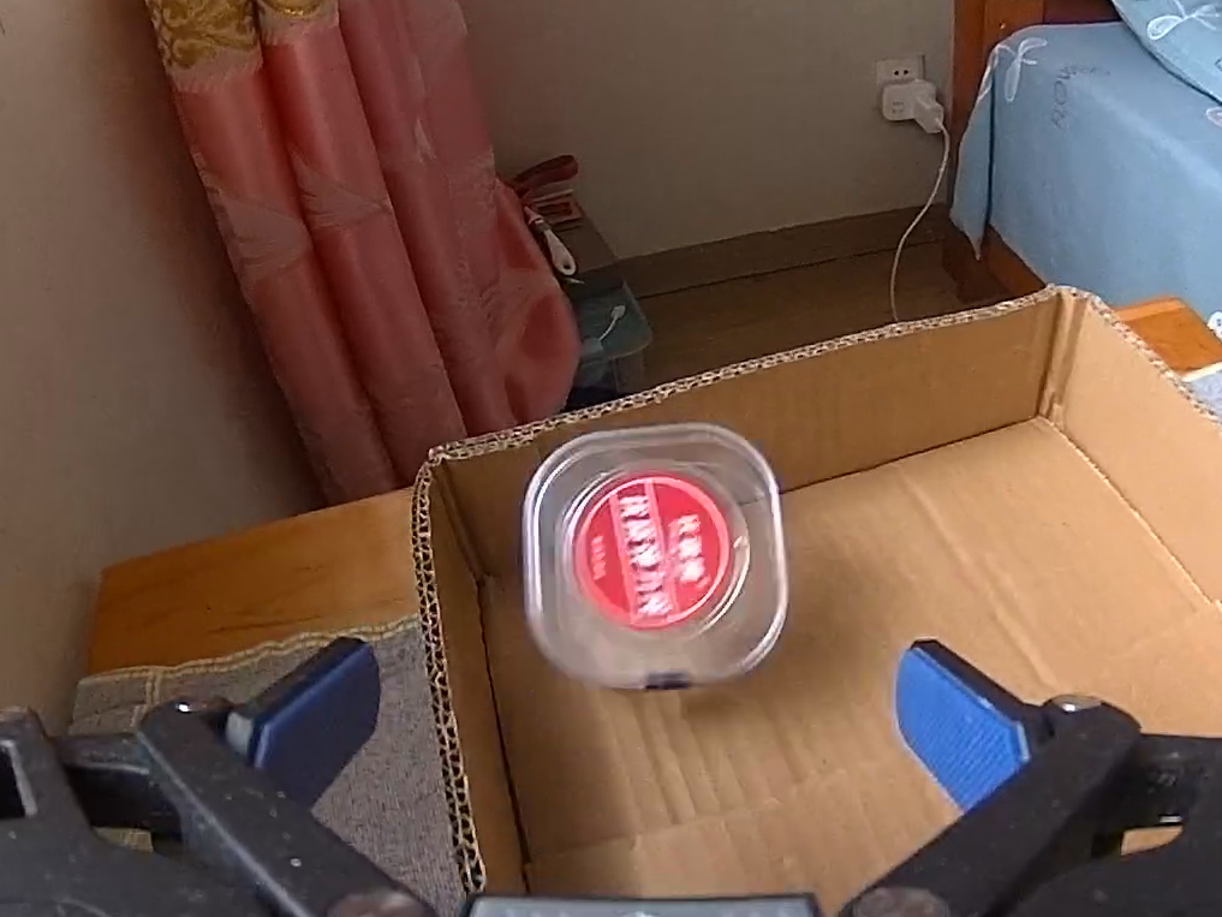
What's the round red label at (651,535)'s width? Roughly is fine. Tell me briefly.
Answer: 5 cm wide.
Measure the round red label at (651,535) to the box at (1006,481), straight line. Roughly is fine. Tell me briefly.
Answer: Somewhere around 15 cm.
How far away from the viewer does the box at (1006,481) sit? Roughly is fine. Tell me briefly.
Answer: Estimated at 32 cm.
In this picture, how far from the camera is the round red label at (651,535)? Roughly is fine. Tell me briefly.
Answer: Roughly 26 cm from the viewpoint.
